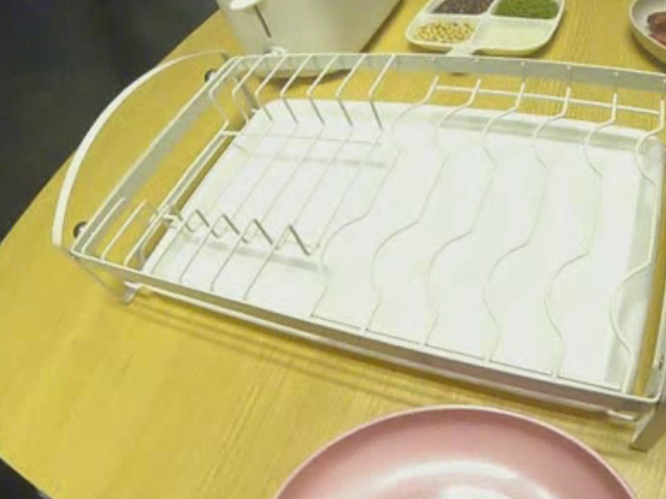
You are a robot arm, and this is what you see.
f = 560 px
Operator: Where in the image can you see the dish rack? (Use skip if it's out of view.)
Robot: (403, 222)
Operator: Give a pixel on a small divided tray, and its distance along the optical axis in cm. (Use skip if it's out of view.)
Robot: (486, 21), 51.3 cm
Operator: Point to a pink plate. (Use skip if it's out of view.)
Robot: (525, 494)
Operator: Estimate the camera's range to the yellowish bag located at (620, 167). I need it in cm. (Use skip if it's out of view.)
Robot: skip
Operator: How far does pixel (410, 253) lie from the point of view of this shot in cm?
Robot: Around 35.1 cm.
